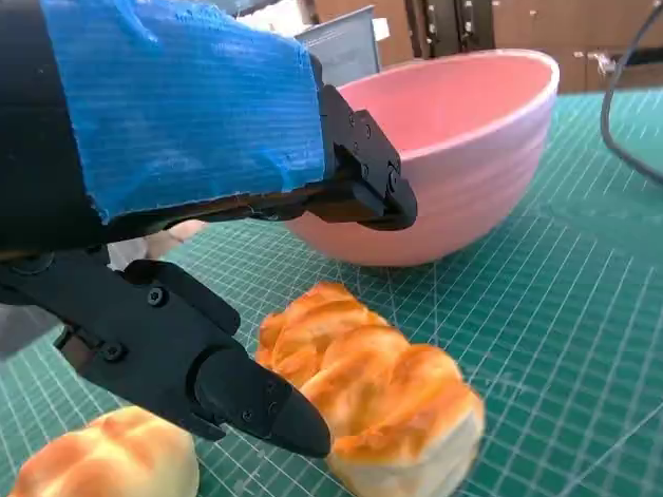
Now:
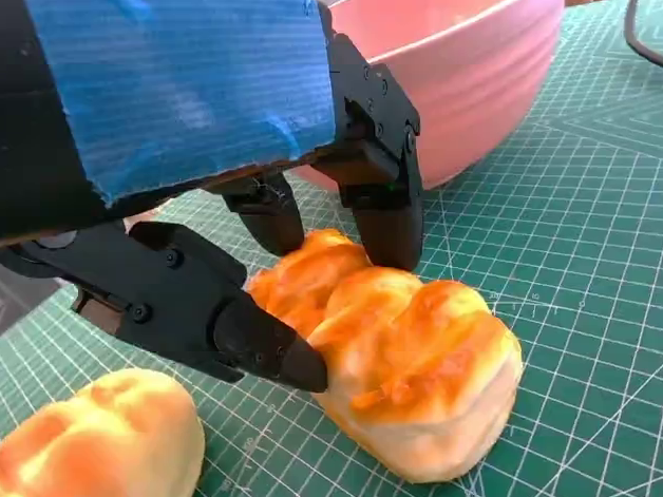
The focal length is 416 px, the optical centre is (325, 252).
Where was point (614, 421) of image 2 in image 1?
out of view
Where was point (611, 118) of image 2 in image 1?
[595, 211]
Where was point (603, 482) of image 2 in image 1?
out of view
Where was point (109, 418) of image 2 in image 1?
[119, 451]
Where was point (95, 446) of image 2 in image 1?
[106, 476]
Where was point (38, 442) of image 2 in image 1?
[56, 467]
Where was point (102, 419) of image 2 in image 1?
[114, 451]
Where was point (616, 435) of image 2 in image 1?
out of view
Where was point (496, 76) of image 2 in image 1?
[487, 175]
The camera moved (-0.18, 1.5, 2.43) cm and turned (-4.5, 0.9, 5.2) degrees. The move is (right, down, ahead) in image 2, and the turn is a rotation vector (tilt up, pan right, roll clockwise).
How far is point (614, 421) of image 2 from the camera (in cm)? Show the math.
Match in image 1: out of view, so can't triangulate
Depth by eye ≈ 12.2 cm
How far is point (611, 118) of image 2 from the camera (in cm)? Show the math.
Match in image 1: (595, 211)
Lens distortion: small
Without the rotation = (595, 211) rotated by (4.5, -0.9, -5.2) degrees = (583, 154)
Parallax in y = 154 - 118 = 36 px
Pixels from centre = 154 - 252 = -98 px
Depth = (focal length * move down - pixels from centre * move ahead) / parallax = (416 * 1.5 - (-98) * 2.43) / 36 = (624 - (-238.14)) / 36 = 862.14 / 36 = 23.9 cm
